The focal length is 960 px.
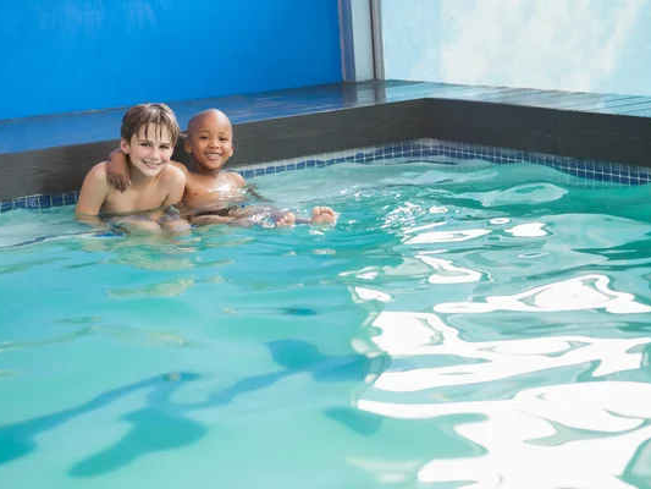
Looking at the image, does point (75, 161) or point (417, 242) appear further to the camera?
point (75, 161)

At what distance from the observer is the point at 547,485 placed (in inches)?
77.4

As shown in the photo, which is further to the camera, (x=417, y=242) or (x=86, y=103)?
(x=86, y=103)

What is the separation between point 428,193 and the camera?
4942mm

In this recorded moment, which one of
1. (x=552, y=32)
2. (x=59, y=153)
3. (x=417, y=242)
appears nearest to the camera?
(x=417, y=242)

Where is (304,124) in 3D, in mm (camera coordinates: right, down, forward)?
(-129, -749, 6009)

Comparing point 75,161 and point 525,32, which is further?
point 525,32

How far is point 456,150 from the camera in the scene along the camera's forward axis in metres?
6.20

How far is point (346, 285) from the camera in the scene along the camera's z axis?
11.3ft

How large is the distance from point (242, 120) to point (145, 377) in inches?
135

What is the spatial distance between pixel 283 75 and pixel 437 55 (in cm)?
130

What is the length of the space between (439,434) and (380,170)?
12.1 feet

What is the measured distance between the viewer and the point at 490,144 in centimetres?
586

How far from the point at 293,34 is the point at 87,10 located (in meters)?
1.71

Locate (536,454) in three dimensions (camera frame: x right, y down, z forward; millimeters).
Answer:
(461, 457, 2103)

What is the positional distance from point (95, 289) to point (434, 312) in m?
1.32

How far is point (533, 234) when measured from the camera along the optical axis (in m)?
3.98

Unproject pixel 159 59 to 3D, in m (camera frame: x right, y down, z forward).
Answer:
(-1.30, -1.45, 7.55)

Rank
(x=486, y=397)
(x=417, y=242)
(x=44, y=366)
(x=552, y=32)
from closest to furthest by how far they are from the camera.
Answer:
(x=486, y=397), (x=44, y=366), (x=417, y=242), (x=552, y=32)

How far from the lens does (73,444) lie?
7.61 ft

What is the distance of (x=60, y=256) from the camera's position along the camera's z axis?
4128 millimetres

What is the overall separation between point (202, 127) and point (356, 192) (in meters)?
0.88

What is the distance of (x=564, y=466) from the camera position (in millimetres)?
2034
